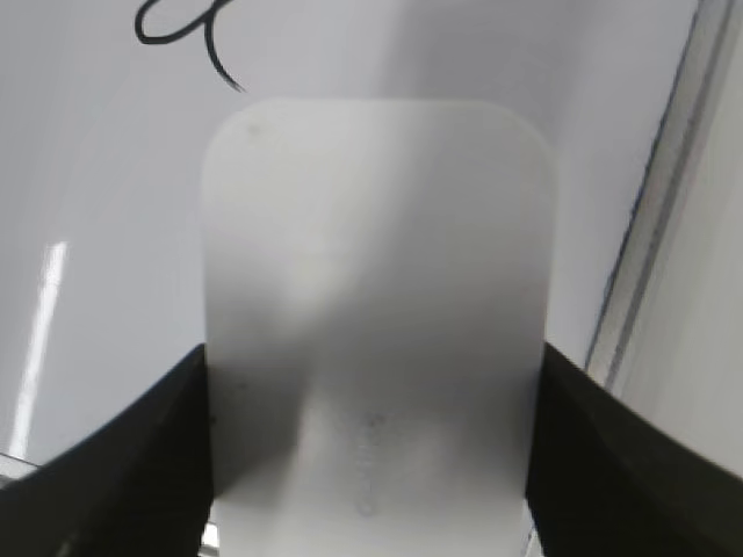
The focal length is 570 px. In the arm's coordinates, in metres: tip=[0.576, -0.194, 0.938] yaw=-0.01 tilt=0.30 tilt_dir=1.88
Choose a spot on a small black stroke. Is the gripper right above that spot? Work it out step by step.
Small black stroke: pixel (207, 17)
Going straight down, the gripper lands at: (368, 376)
Error right in the picture ≈ -0.087 m
Error up in the picture ≈ 0.114 m
Picture right, in the arm's axes = (cos(yaw), sin(yaw)) = (cos(-0.01), sin(-0.01)) = (1.000, -0.010)
Picture up, in the arm's axes = (-sin(yaw), cos(yaw)) = (0.010, 1.000)
Move = error right × picture right + error up × picture up = -0.087 × (1.000, -0.010) + 0.114 × (0.010, 1.000) = (-0.086, 0.115) m
Goal = tip + move = (0.576, -0.194) + (-0.086, 0.115) = (0.490, -0.079) m
Distance to move = √((-0.086)² + 0.115²) = 0.144 m
Lined up (within 0.02 m)? 0.144 ≥ 0.02, so no
